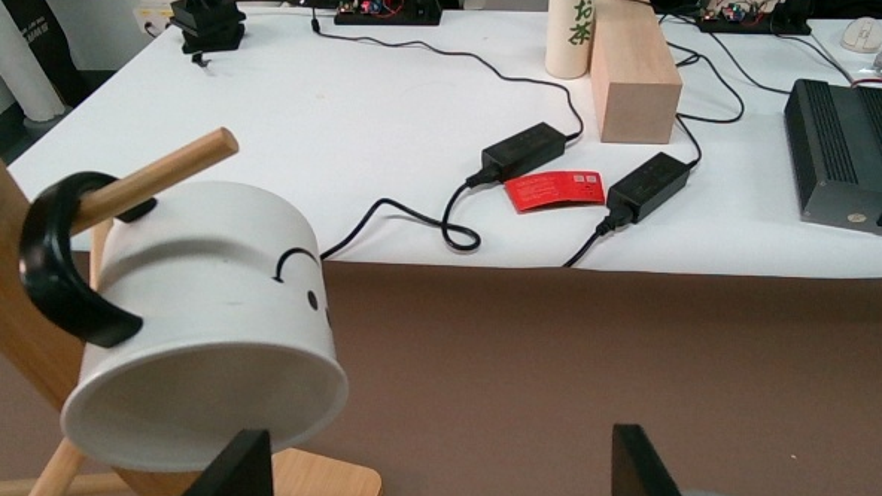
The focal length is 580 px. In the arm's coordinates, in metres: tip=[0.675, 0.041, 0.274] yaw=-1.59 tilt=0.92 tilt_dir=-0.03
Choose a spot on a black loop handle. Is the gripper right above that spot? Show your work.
Black loop handle: at (51, 279)
Going straight down, the gripper lands: below the picture
Gap right in the picture ≈ -0.121 m
Gap up in the picture ≈ 0.040 m
Picture right, in the arm's axes = (cos(yaw), sin(yaw)) = (cos(-1.59), sin(-1.59)) = (-0.019, -1.000)
Picture up, in the arm's axes = (-sin(yaw), cos(yaw)) = (1.000, -0.019)
Move = gap right × picture right + gap up × picture up = -0.121 × (-0.019, -1.000) + 0.040 × (1.000, -0.019) = (0.042, 0.120) m
New position = tip + move = (0.675, 0.041) + (0.042, 0.120) = (0.717, 0.161) m
Length of the move = √(0.042² + 0.120²) = 0.127 m
Lined up (within 0.02 m)? 0.127 ≥ 0.02, so no
